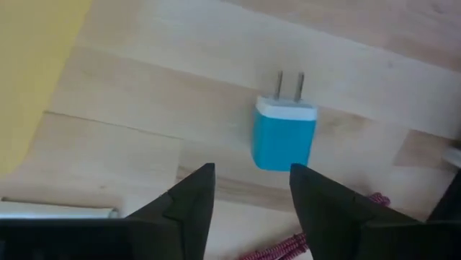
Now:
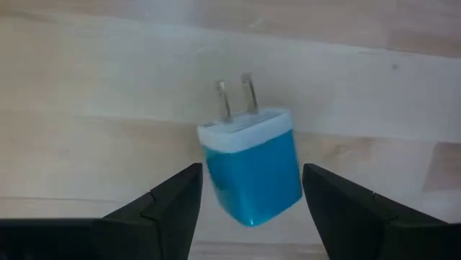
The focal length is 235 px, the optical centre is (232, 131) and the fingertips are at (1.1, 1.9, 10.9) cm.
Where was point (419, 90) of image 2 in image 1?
[405, 86]
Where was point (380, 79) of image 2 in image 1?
[377, 73]
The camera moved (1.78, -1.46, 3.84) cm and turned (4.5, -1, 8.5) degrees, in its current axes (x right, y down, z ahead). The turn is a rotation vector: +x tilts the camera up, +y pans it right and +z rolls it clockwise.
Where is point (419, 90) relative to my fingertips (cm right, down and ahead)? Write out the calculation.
In image 1: (405, 86)
Lens distortion: small
Corrected for the turn = (405, 86) rotated by (-4.5, 1, -8.5) degrees = (401, 79)
Parallax in x = 401 - 419 = -18 px
Pixels from centre = 401 - 232 = 169 px
Depth = (focal length * move right - pixels from centre * move ahead) / parallax = (235 * 1.78 - 169 * 3.84) / (-18) = (418.3 - 648.96) / (-18) = -230.66 / (-18) = 12.8 cm
Right of the camera ~ 10.4 cm
Down from the camera ~ -2.3 cm
From the fingertips = (right, down, depth) - fingertips = (10.4, -2.3, 12.8) - (1.1, 1.9, 10.9) = (9.3, -4.2, 1.9) cm
Is that point where the fingertips would close? no
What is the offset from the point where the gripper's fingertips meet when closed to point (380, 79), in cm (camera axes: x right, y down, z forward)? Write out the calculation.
In image 1: (377, 73)
Lens distortion: small
Corrected for the turn = (377, 73) rotated by (-4.5, 1, -8.5) degrees = (371, 71)
Parallax in x = 371 - 380 = -9 px, too small to triangulate
Estimated depth ~ 11.9 cm
Right of the camera = (x - centre x) * depth / focal length = (380 - 232) * 11.9 / 235 = 7.5 cm
Down from the camera = (y - centre y) * depth / focal length = (79 - 131) * 11.9 / 235 = -2.6 cm
From the fingertips = (right, down, depth) - fingertips = (7.5, -2.6, 11.9) - (1.1, 1.9, 10.9) = (6.4, -4.5, 1.0) cm
Is that point where the fingertips would close? no
